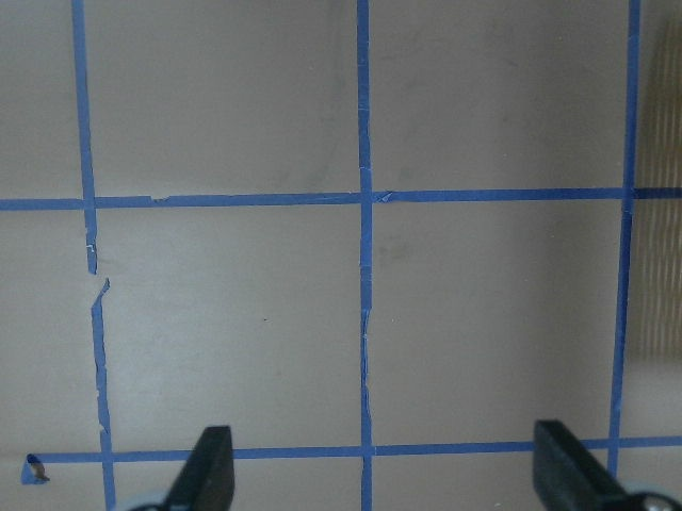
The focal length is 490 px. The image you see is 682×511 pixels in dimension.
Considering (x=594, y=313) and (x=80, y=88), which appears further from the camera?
(x=594, y=313)

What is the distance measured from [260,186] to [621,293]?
344 mm

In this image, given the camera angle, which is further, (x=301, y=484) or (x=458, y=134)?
(x=301, y=484)

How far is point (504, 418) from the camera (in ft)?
1.528

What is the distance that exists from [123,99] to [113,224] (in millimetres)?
108

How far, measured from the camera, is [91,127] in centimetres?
42.4

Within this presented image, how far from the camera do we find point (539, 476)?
5.59 inches

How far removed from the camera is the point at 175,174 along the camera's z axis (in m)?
0.431

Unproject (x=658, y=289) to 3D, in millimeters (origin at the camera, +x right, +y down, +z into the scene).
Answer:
(287, 34, 454)

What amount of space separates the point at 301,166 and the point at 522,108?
201mm

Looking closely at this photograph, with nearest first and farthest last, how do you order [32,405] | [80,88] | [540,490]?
[540,490]
[80,88]
[32,405]

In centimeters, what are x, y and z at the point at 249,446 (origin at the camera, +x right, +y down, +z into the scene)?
(-9.2, 18.3, 46.3)

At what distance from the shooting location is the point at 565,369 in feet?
1.513

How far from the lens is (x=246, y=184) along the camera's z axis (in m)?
0.434

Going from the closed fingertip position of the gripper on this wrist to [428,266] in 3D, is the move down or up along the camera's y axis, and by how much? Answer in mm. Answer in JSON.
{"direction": "up", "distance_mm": 47}

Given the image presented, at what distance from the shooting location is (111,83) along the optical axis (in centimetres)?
42.0

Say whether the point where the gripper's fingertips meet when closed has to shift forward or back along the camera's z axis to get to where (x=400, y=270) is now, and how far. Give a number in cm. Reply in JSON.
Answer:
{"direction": "forward", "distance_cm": 28.7}

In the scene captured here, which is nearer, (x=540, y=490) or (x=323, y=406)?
(x=540, y=490)

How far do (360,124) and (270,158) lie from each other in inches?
3.33

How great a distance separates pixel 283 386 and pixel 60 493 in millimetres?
237

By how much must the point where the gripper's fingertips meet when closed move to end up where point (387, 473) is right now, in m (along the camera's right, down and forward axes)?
(0.027, 0.151, 0.310)

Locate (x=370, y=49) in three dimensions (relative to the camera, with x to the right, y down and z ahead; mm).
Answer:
(20, -174, 423)

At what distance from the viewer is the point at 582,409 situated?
466 mm

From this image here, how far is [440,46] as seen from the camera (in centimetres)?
42.4

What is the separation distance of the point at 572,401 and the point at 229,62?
440 mm

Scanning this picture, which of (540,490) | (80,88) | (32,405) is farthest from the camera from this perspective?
(32,405)

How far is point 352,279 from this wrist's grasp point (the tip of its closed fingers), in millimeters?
289
